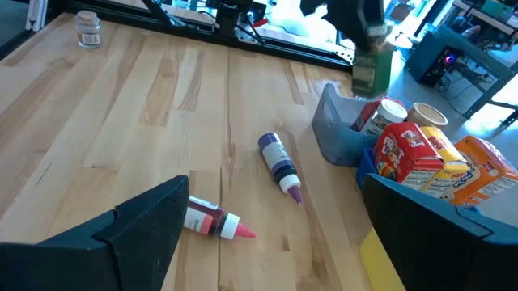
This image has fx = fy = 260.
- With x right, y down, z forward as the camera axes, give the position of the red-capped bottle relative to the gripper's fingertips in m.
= (-0.063, 0.065, 0.180)
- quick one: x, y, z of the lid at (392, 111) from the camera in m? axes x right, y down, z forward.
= (0.209, -0.051, 0.402)
